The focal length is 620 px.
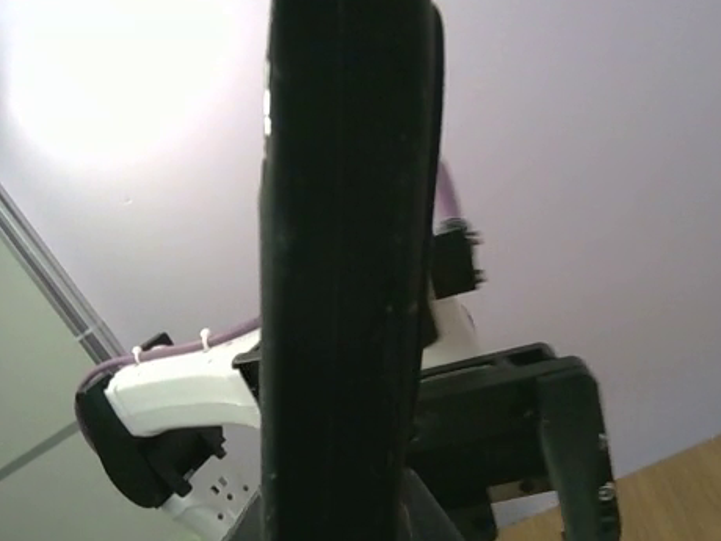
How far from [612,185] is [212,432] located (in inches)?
19.77

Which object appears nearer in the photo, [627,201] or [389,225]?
[389,225]

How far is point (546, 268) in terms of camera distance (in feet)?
2.396

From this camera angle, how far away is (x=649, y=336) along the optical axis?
28.87 inches

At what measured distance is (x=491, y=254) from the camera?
0.736m

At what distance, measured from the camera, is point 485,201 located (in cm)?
72.0

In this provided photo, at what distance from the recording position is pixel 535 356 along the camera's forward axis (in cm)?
23.4

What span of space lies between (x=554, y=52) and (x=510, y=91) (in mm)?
59

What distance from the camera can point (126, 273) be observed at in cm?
81.8

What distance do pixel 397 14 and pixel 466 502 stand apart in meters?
0.212

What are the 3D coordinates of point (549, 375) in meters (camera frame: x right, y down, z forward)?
(0.065, 0.036, 0.212)

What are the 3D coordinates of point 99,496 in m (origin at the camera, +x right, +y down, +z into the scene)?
(-0.416, 0.360, 0.945)

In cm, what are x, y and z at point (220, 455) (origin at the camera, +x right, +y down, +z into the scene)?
(-12.7, 16.7, 54.2)

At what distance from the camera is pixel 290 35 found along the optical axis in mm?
49

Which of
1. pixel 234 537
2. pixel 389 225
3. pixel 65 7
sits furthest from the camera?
pixel 65 7

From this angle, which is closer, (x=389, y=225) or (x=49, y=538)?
(x=389, y=225)

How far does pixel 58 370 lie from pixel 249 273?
0.353 metres

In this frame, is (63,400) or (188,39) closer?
(188,39)

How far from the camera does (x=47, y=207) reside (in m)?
0.808

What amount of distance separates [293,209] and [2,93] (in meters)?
0.881

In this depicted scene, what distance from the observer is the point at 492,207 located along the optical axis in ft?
2.365

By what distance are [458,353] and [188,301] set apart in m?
0.620

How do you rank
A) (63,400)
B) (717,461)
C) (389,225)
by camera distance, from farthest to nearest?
(63,400), (717,461), (389,225)
